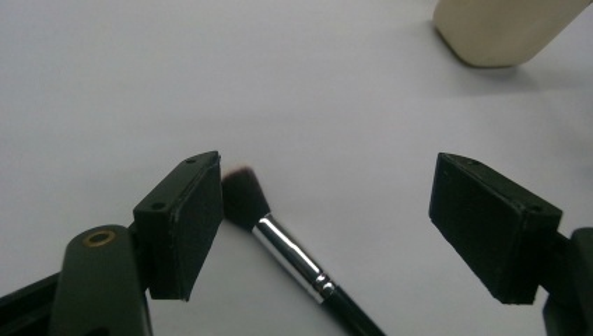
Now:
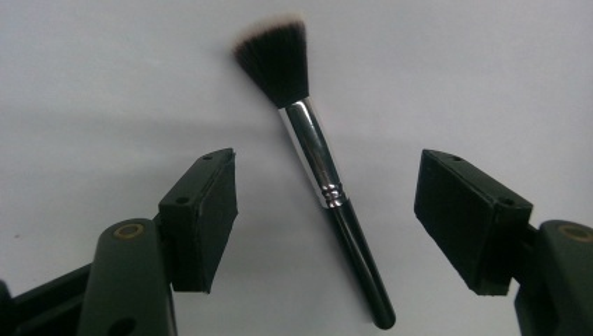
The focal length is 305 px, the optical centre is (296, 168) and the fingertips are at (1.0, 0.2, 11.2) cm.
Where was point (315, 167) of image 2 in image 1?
[301, 270]
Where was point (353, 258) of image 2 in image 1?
out of view
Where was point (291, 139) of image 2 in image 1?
[272, 253]
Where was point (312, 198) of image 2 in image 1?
[306, 298]
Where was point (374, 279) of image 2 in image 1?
out of view
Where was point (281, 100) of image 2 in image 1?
[251, 221]
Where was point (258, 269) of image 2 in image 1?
out of view
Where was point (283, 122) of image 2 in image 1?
[259, 240]
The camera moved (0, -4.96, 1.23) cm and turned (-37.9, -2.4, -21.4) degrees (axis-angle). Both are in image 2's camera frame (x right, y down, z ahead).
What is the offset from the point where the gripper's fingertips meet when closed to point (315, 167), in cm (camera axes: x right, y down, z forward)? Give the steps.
Match in image 1: (301, 270)
Lens distortion: small
Corrected for the turn = (301, 270) rotated by (37.9, 2.4, 21.4) degrees = (315, 63)
Disparity in y = 63 - 167 = -104 px
Pixels from centre = 63 - 168 = -105 px
Depth = (focal length · move down - pixels from centre · move ahead) / disparity = (305 · (-4.96) - (-105) · 1.23) / (-104) = (-1512.8 - (-129.15)) / (-104) = -1383.65 / (-104) = 13.3 cm
Right of the camera = (x - centre x) · depth / focal length = (315 - 296) · 13.3 / 305 = 0.8 cm
Down from the camera = (y - centre y) · depth / focal length = (167 - 168) · 13.3 / 305 = 0.0 cm
From the fingertips = (right, down, depth) - fingertips = (0.8, 0.0, 13.3) - (1.0, 0.2, 11.2) = (-0.2, -0.2, 2.1) cm
Is that point where the fingertips would close? no
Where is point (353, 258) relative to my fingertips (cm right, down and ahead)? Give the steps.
Match in image 1: out of view, so can't triangulate
Estimated depth ≈ 13.8 cm
Right of the camera = (x - centre x) · depth / focal length = (353 - 296) · 13.8 / 305 = 2.6 cm
Down from the camera = (y - centre y) · depth / focal length = (258 - 168) · 13.8 / 305 = 4.1 cm
From the fingertips = (right, down, depth) - fingertips = (2.6, 4.1, 13.8) - (1.0, 0.2, 11.2) = (1.6, 3.9, 2.6) cm
Is that point where the fingertips would close? no
